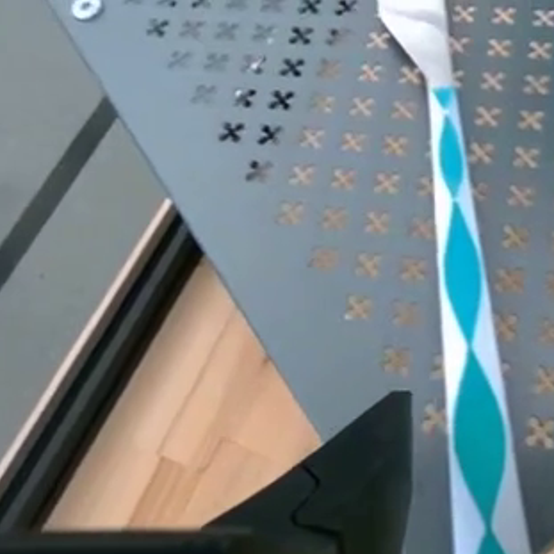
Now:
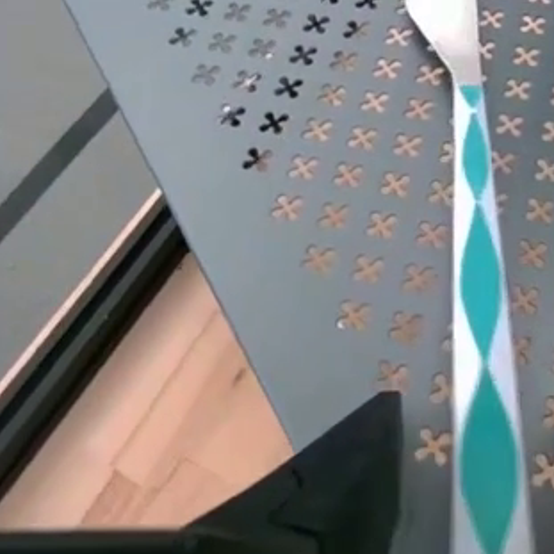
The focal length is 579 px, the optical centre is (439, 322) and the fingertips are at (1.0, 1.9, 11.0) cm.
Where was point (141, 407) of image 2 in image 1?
[179, 396]
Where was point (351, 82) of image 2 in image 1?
[339, 90]
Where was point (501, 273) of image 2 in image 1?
[481, 264]
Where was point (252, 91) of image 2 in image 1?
[247, 106]
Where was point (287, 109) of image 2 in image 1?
[281, 121]
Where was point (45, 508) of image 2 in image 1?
[103, 496]
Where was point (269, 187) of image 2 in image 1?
[272, 196]
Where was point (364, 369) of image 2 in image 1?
[371, 354]
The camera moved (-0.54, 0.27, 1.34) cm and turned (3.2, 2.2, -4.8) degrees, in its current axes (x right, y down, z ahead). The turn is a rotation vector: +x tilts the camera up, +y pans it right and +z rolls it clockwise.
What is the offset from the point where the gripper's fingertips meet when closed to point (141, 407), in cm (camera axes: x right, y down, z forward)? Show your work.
In image 1: (179, 396)
Lens distortion: small
Without the rotation = (179, 396) rotated by (-3.2, -2.2, 4.8) degrees = (143, 407)
Parallax in x = 143 - 141 = 2 px, too small to triangulate
Depth ≈ 26.5 cm
Right of the camera ≈ -13.8 cm
Down from the camera ≈ 3.9 cm
Offset = (right, down, depth) - fingertips = (-13.8, 3.9, 26.5) - (1.0, 1.9, 11.0) = (-14.8, 2.0, 15.5) cm
Between the fingers? no
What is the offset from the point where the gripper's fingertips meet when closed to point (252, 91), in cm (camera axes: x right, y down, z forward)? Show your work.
In image 1: (247, 106)
Lens distortion: small
Without the rotation = (247, 106) rotated by (-3.2, -2.2, 4.8) degrees = (244, 124)
Parallax in y = 124 - 91 = 33 px
Pixels from centre = 124 - 322 = -198 px
Depth = (focal length · move down - pixels from centre · move ahead) / parallax = (579 · 0.27 - (-198) · 1.34) / 33 = (156.33 - (-265.32)) / 33 = 421.65 / 33 = 12.8 cm
Right of the camera = (x - centre x) · depth / focal length = (252 - 439) · 12.8 / 579 = -4.1 cm
Down from the camera = (y - centre y) · depth / focal length = (91 - 322) · 12.8 / 579 = -5.1 cm
Offset = (right, down, depth) - fingertips = (-4.1, -5.1, 12.8) - (1.0, 1.9, 11.0) = (-5.1, -7.0, 1.8) cm
Between the fingers? no
